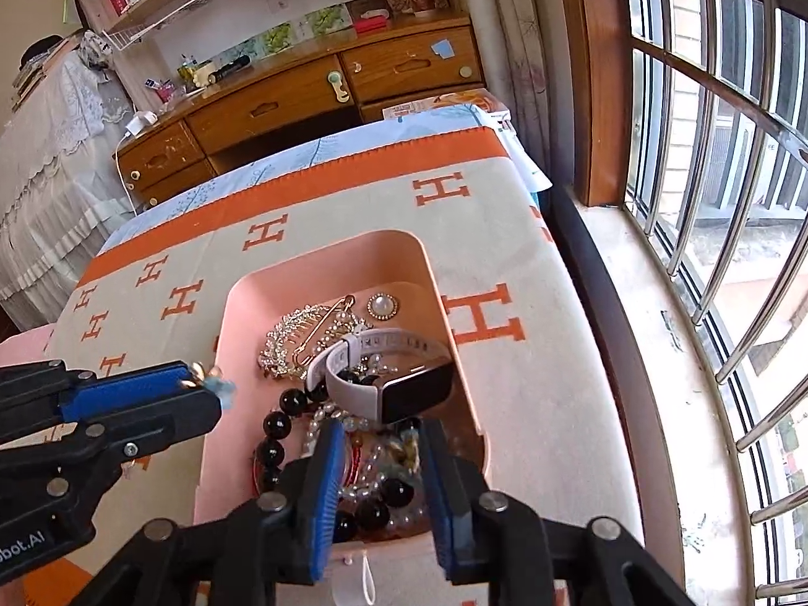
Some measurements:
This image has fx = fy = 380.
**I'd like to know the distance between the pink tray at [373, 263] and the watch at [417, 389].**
10.6 cm.

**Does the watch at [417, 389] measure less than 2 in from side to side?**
No.

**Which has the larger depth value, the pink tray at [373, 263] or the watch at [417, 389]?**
The pink tray.

